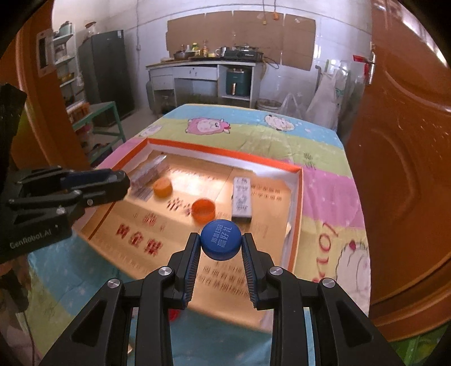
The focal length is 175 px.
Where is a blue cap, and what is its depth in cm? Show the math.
Location: (221, 238)
Edges: (220, 219), (220, 261)
Apparent size = 261 - 219 = 42 px
Physical size ≈ 3.0 cm
Depth = focal length * physical size / apparent size = 175 * 3.0 / 42 = 12.5 cm
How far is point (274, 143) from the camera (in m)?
0.363
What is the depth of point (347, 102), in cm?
102.2
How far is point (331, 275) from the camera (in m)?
0.164
